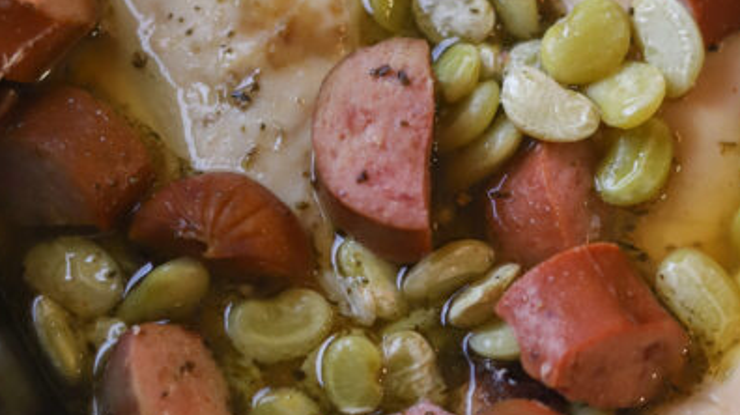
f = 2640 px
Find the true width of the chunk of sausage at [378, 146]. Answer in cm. About 2.0 centimetres, judging by the image.
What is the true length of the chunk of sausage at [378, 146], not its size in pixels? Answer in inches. Roughly 1.4 inches.
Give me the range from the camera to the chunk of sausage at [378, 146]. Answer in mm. Around 441 millimetres.
